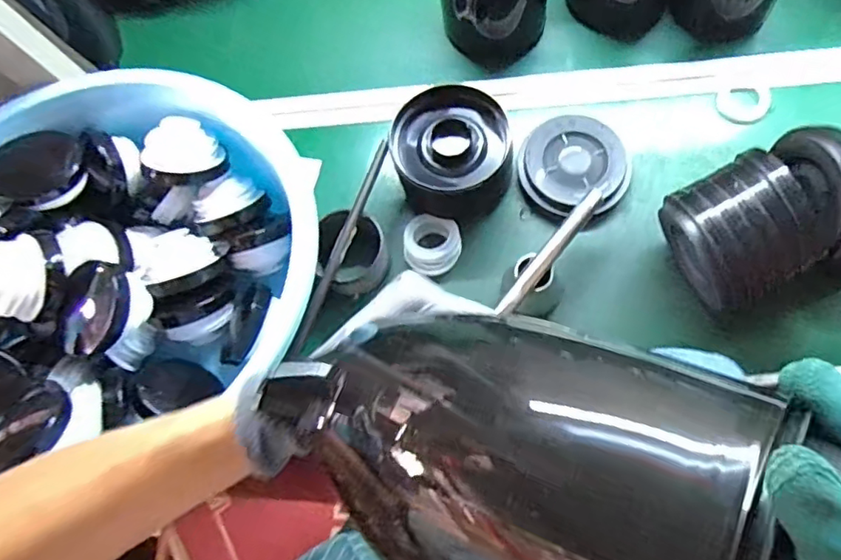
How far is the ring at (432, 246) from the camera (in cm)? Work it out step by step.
Opposite edges: (432, 215), (432, 278)
Actual size ≈ 6.6 cm
Size in pixels = 278 − 215 = 63 px
Focal length ≈ 570 px
Depth = focal length × actual size ÷ size in pixels = 570 × 6.6 ÷ 63 = 59.7 cm
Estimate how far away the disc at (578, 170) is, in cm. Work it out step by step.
Opposite edges: (516, 171), (631, 171)
Actual size ≈ 12.6 cm
Size in pixels = 631 − 516 = 115 px
Depth = focal length × actual size ÷ size in pixels = 570 × 12.6 ÷ 115 = 62.5 cm
